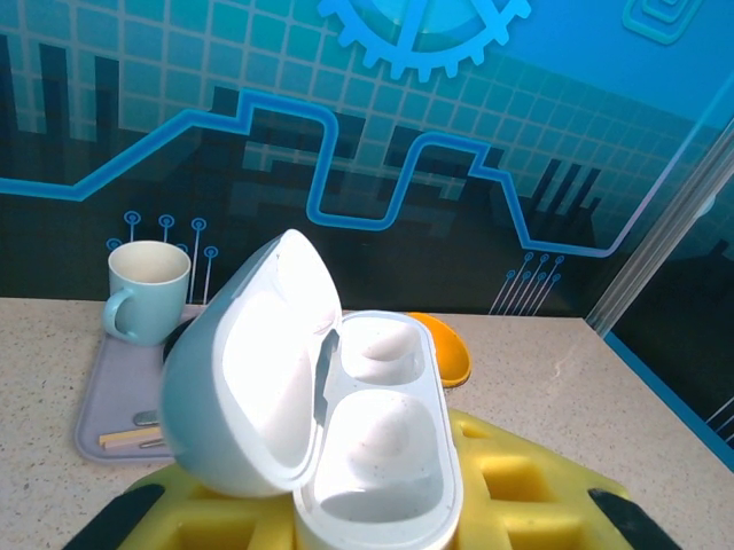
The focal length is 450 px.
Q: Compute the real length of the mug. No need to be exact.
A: Roughly 120mm
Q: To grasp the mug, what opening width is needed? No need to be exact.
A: Roughly 76mm
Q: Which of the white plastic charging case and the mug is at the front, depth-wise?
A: The white plastic charging case
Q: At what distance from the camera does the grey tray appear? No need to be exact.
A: Roughly 469mm
